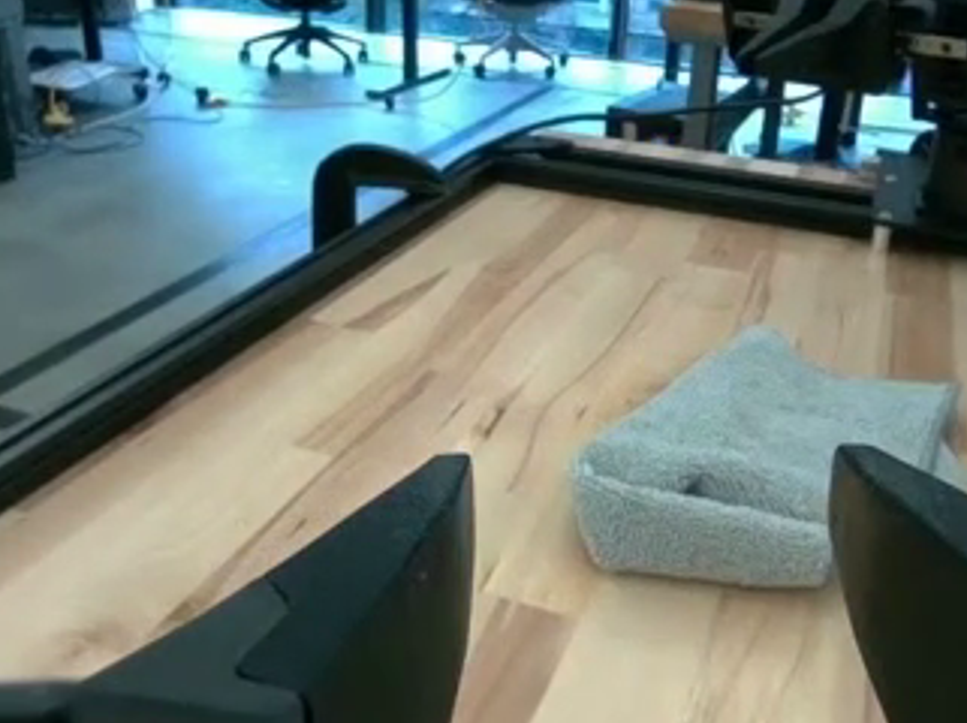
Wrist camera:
Prompt: What distance along the pointing axis separates the jaws from the grey cloth at 706,474? [millimetres] Digits only.
Response: 231

Prompt: left/right distance from the fingertips to the grey cloth at 706,474
[millimetres] Digits only. Positive means right.
Response: 45

